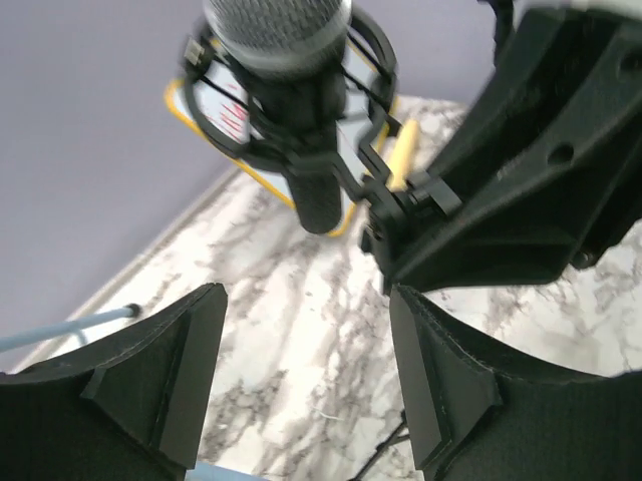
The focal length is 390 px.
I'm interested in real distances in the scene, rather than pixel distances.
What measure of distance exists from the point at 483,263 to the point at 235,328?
399 millimetres

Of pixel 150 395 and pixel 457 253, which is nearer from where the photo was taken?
pixel 150 395

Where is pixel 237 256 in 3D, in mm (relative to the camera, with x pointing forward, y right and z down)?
(595, -132, 16)

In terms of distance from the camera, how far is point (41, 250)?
1.779ft

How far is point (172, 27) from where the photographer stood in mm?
581

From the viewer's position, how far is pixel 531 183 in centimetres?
14.2

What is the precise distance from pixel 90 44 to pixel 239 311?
40.0cm

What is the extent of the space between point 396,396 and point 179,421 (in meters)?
0.340

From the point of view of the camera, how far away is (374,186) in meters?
0.157

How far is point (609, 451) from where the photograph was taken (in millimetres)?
42

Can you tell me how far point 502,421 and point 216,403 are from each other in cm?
44.6

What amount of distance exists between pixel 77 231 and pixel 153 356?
58.5 centimetres

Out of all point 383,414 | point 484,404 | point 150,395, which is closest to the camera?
point 484,404

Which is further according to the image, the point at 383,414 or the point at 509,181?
the point at 383,414

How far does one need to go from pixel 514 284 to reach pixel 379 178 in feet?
0.264

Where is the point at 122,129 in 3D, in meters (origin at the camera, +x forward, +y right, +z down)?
(0.575, -0.297, -0.171)

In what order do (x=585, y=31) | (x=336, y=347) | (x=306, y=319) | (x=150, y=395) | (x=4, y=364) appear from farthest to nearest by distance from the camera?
(x=4, y=364), (x=306, y=319), (x=336, y=347), (x=585, y=31), (x=150, y=395)

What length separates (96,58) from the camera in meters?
0.518

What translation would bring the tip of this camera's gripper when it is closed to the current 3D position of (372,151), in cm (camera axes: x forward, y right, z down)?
(1.5, 2.7, -5.8)

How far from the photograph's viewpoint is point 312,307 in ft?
1.647

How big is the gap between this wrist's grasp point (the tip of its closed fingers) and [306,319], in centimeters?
35.2

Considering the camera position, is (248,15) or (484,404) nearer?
(484,404)

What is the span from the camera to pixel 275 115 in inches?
6.73

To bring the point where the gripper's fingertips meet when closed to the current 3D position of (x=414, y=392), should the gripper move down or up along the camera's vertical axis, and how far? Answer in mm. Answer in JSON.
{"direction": "down", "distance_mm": 24}

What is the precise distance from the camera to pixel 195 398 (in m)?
0.116

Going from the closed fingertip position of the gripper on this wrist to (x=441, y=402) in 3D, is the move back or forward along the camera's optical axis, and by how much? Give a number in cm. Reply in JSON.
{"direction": "back", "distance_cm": 5.9}

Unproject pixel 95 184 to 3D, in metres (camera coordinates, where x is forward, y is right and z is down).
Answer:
(0.571, -0.335, -0.089)
